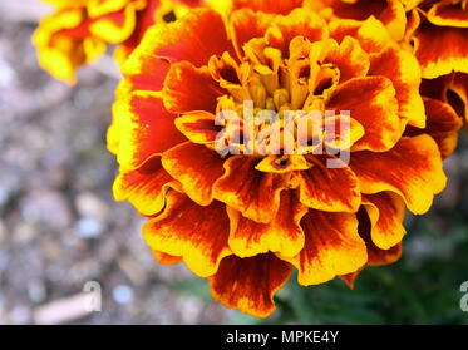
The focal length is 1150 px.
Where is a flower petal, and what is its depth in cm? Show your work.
Position in the image: (183, 40)
Edges: (124, 63), (225, 28)
Size in pixels = sqrt((225 - 124)^2 + (63 - 28)^2) = 107 px
Physical size: about 1.6 cm
Distance from the camera = focal length * physical size / size in pixels = 1150 * 1.6 / 107 = 17.2 cm
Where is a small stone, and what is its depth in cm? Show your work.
Position in the image: (63, 310)
Edges: (33, 319), (90, 300)
Size in pixels = sqrt((90 - 33)^2 + (319 - 300)^2) = 60 px
Physical size: about 1.3 cm
Distance from the camera = focal length * physical size / size in pixels = 1150 * 1.3 / 60 = 24.9 cm
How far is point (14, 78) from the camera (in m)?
0.301
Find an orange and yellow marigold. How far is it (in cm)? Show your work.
Position in the image: (264, 185)
Edges: (108, 137), (447, 152)
Size in pixels = sqrt((447 - 108)^2 + (152 - 137)^2) = 339 px
Physical size: about 4.9 cm
Distance from the camera = focal length * physical size / size in pixels = 1150 * 4.9 / 339 = 16.6 cm
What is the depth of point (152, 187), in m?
0.167
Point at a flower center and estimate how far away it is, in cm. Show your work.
Position in the image: (279, 99)
Edges: (212, 77), (348, 113)
Size in pixels = sqrt((348 - 212)^2 + (113 - 77)^2) = 141 px
Physical size: about 2.1 cm
Distance from the camera = focal length * physical size / size in pixels = 1150 * 2.1 / 141 = 17.1 cm
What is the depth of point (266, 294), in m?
0.167
